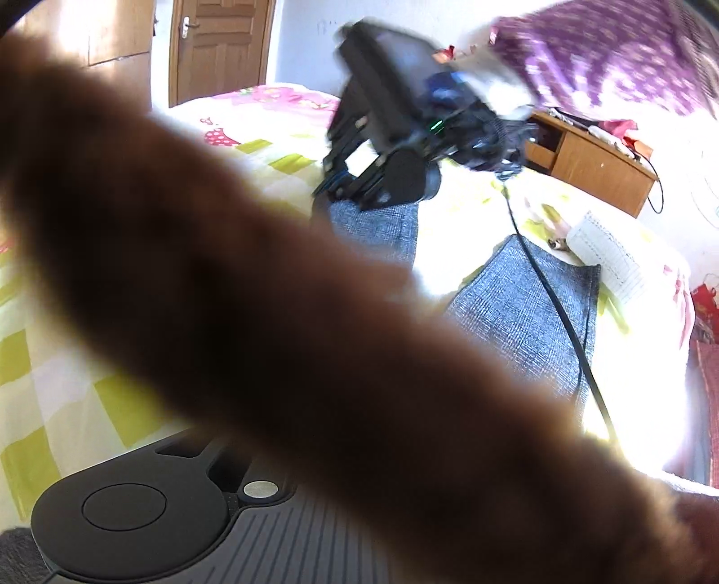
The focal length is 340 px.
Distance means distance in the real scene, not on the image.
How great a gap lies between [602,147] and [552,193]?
0.57 metres

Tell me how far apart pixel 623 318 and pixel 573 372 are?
0.19 m

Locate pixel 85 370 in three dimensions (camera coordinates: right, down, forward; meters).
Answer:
(-0.191, 0.042, 0.173)

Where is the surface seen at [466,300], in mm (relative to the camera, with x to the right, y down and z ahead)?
(95, -9, 293)

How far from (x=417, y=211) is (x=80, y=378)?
0.39 m

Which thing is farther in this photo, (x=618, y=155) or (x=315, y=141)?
(x=618, y=155)

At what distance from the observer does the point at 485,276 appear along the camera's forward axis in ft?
1.07

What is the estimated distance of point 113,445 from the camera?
14.7cm

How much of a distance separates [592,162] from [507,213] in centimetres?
79.2

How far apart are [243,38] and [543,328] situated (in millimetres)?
3108

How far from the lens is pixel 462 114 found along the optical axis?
0.655 feet

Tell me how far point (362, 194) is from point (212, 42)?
284.1 centimetres

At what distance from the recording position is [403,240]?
0.35 meters

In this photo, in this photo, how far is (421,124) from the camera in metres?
0.21

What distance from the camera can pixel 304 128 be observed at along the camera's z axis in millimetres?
611

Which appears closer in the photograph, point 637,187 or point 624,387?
point 624,387

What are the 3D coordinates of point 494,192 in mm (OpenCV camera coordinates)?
(246, -216, 554)

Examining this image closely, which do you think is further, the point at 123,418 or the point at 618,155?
the point at 618,155

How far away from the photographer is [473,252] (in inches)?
14.47

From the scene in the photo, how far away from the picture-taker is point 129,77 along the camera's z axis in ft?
4.22

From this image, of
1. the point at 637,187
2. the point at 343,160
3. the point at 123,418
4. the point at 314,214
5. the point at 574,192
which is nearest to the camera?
the point at 123,418

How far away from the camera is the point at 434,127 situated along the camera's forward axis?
207mm

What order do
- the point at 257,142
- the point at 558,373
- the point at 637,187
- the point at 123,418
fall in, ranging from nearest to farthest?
the point at 123,418 < the point at 558,373 < the point at 257,142 < the point at 637,187
